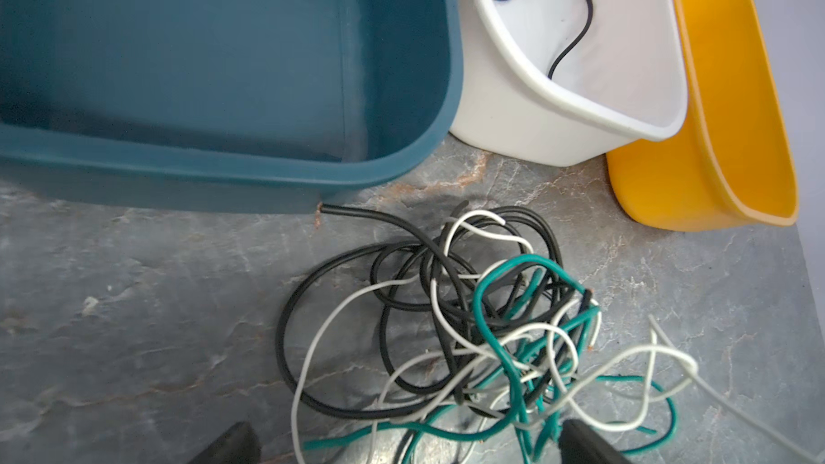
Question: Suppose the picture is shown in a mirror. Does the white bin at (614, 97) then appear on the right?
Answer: No

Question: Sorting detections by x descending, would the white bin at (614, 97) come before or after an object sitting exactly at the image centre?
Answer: Before

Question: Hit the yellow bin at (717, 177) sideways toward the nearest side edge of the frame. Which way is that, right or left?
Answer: Right

